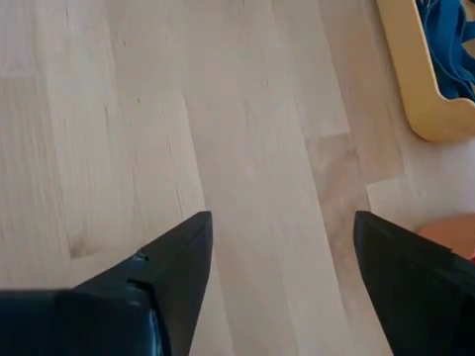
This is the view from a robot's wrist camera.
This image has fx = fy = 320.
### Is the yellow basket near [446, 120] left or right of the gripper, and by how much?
148 mm right

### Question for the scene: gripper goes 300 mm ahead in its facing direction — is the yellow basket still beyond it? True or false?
false

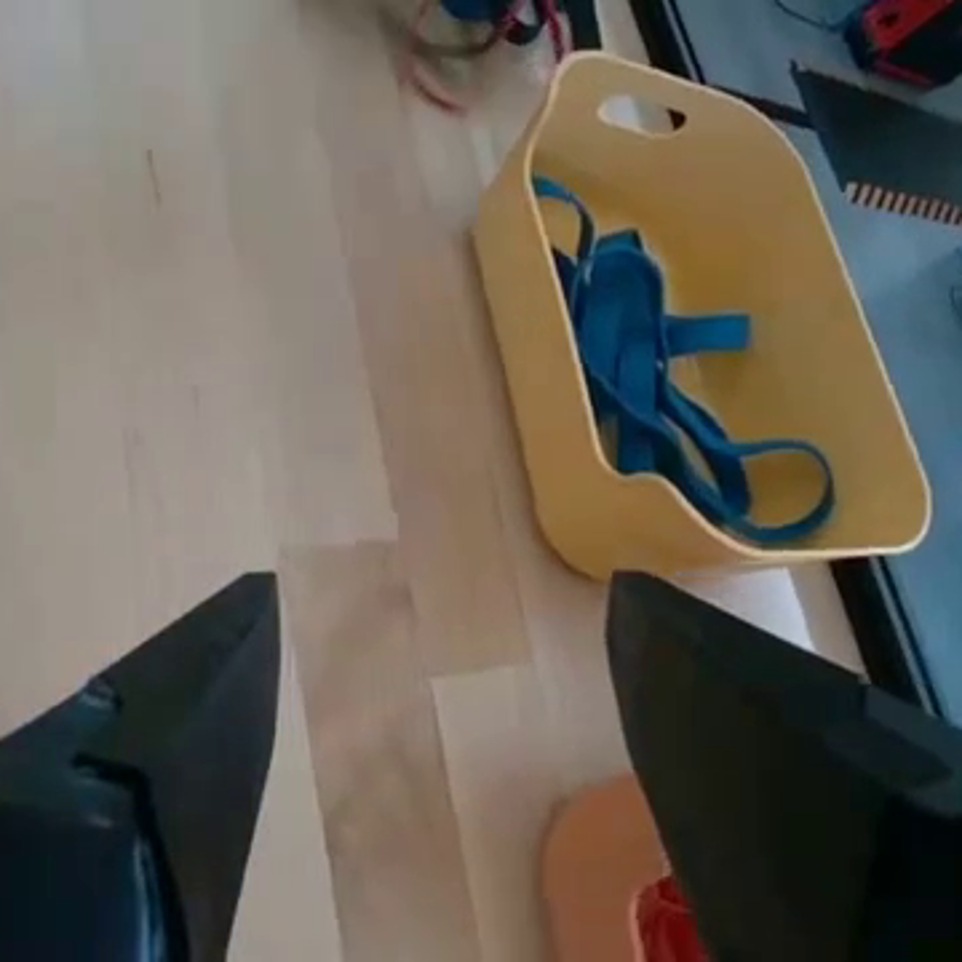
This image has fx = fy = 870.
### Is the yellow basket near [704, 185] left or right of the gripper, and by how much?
151 mm right

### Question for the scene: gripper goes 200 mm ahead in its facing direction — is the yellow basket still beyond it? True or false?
true

